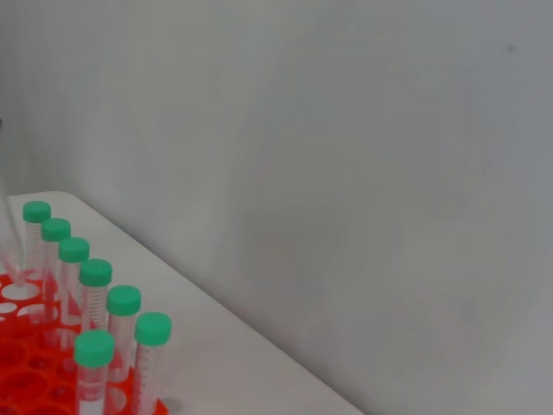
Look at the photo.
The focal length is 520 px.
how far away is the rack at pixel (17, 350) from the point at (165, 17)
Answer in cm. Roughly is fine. I'd say 33 centimetres.
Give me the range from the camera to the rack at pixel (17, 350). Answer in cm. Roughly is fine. About 35 centimetres.
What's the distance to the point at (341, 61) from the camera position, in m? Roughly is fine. I'd estimate 0.40 metres.
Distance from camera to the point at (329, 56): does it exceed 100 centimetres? No.
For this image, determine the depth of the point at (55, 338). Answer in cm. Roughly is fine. Roughly 37 centimetres from the viewpoint.
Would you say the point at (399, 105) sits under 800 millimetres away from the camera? Yes.
